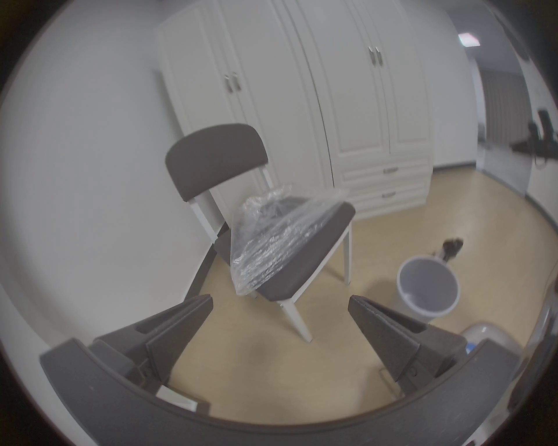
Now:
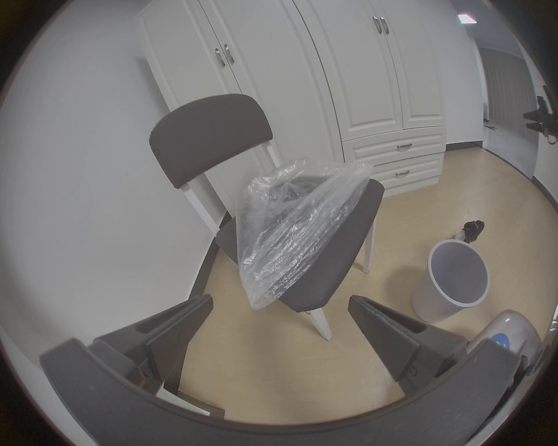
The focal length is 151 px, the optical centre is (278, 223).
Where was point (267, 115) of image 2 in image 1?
[266, 139]
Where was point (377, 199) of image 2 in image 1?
[346, 219]
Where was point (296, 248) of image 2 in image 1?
[272, 254]
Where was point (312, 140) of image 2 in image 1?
[305, 163]
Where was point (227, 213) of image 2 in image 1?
[225, 224]
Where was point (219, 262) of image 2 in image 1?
[215, 267]
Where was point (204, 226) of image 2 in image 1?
[204, 234]
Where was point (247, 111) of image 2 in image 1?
[247, 139]
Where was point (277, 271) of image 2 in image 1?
[257, 269]
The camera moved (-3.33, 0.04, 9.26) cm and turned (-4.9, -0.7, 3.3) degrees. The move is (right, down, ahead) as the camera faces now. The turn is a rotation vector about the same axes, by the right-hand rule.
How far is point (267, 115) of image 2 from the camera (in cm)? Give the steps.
In image 1: (266, 139)
Lens distortion: too large to triangulate
Estimated depth ~ 63.7 cm
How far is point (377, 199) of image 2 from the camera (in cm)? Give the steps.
In image 1: (346, 219)
Lens distortion: too large to triangulate
Estimated depth ~ 31.5 cm
